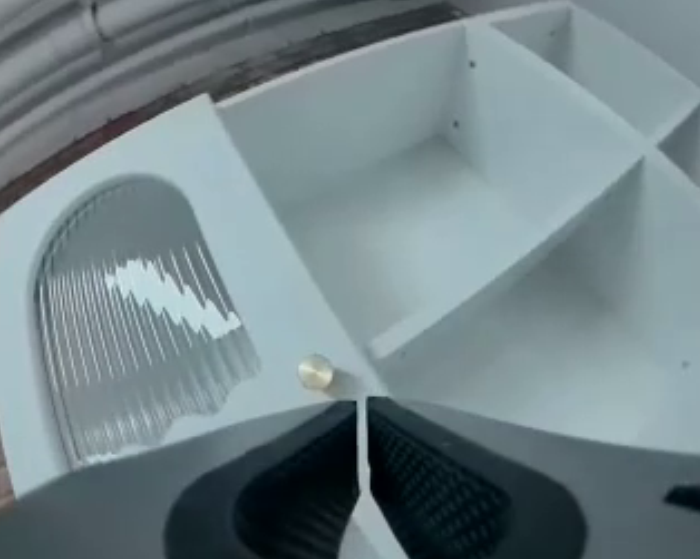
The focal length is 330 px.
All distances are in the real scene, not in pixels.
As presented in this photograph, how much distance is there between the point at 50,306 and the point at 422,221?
49.4 cm

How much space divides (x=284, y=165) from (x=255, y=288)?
0.283 metres

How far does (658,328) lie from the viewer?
396 mm

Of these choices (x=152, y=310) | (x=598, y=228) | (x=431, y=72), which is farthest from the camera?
(x=431, y=72)

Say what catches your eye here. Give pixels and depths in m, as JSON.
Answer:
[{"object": "knob", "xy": [315, 370], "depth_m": 0.201}]

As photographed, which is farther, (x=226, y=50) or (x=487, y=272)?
(x=226, y=50)

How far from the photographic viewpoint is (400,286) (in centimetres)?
49.2

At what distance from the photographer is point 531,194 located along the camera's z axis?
1.608ft

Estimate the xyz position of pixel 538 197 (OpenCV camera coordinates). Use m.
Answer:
(0.300, -0.124, 0.480)

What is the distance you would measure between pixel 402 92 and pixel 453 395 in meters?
0.443

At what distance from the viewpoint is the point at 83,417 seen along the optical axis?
21.0cm

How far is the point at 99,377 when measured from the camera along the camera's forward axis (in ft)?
0.730

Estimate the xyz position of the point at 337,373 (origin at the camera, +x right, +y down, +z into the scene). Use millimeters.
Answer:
(-8, 58, 208)

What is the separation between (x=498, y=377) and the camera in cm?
43.7

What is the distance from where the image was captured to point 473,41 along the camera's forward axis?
0.406 meters

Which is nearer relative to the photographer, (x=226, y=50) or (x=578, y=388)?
(x=578, y=388)

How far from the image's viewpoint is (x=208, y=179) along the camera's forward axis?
0.893ft

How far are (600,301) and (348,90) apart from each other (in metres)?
0.505
